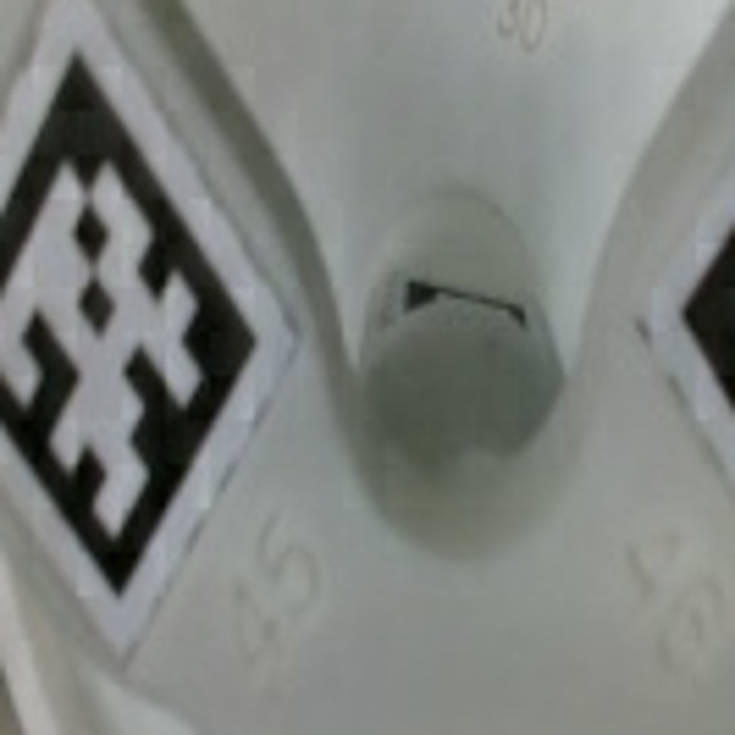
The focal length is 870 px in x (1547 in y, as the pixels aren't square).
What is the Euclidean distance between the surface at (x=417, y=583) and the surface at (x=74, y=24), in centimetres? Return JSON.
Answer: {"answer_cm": 3.9}
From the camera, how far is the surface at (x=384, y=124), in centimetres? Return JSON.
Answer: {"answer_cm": 17.7}
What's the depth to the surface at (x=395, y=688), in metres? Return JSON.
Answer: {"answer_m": 0.080}
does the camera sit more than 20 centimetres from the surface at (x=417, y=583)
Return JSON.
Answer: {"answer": false}
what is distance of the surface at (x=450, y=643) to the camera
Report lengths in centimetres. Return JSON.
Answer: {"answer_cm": 7.9}
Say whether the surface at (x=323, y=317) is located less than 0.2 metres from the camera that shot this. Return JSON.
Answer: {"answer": true}
